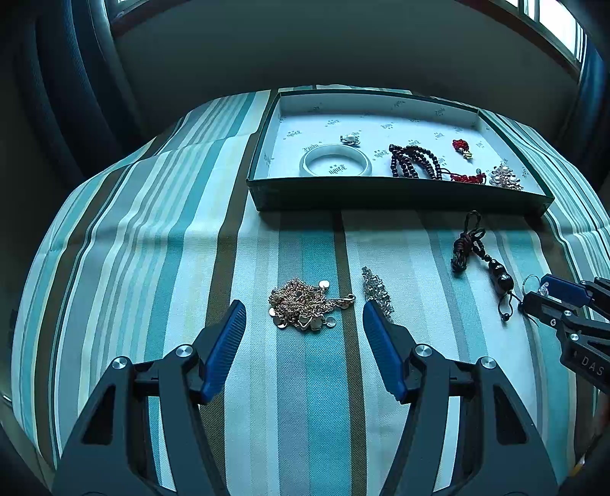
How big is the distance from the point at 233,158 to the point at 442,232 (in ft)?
0.760

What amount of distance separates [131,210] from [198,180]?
0.092m

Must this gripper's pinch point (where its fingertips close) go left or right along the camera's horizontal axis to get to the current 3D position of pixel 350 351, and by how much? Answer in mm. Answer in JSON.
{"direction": "right", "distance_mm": 27}

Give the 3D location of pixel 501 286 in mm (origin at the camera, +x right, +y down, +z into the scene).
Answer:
(148, 29, 128)

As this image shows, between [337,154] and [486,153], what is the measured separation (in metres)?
0.229

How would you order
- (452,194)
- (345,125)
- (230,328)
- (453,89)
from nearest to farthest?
(230,328), (452,194), (345,125), (453,89)

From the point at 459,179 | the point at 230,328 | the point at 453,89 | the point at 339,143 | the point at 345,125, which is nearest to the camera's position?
the point at 230,328

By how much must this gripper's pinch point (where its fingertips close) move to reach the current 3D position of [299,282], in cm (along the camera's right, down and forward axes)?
(-0.3, -1.2, 2.3)

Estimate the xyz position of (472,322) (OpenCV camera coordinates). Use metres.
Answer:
(0.118, 0.053, 0.127)

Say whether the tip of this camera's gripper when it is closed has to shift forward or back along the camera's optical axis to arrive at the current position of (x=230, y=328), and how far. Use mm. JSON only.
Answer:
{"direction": "back", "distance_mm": 36}

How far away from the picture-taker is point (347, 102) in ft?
0.949

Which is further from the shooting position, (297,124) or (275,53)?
(275,53)

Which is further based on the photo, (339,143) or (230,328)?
(339,143)

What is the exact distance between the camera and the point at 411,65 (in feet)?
1.698

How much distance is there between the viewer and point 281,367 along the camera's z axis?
12.5 centimetres

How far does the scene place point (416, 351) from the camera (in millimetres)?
73

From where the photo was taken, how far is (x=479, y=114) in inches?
10.16

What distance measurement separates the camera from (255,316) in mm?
145

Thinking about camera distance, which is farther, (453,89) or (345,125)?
(453,89)

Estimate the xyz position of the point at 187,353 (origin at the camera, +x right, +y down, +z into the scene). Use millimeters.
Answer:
(-43, 39, 72)

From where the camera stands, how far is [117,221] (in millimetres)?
208

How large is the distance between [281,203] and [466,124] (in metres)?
0.346

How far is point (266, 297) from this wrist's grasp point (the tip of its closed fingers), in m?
0.033

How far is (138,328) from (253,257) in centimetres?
11.0

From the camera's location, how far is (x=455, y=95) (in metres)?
0.575

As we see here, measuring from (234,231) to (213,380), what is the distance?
13.3 cm

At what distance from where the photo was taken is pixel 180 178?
238mm
